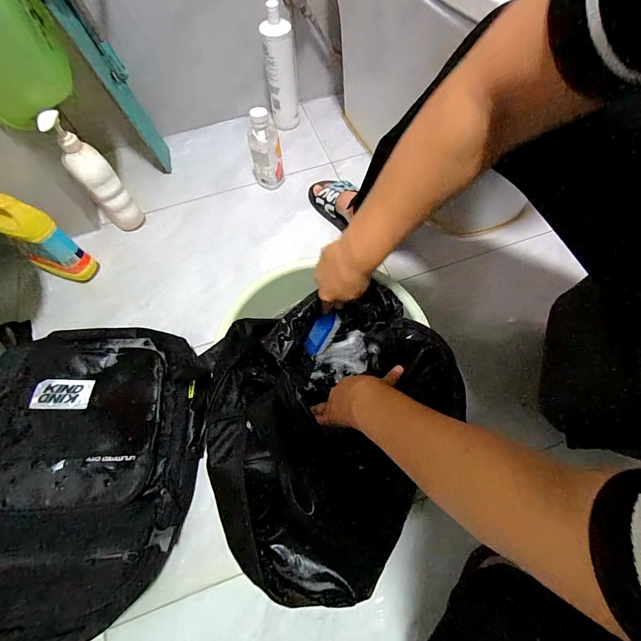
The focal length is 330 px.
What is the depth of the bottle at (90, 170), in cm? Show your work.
Endpoints: (41, 112), (140, 227)
Physical size ≈ 32.5 cm
Apparent size = √((140 - 41)² + (227 - 112)²) = 152 px
Depth = focal length × physical size / apparent size = 330 × 32.5 / 152 = 70.6 cm
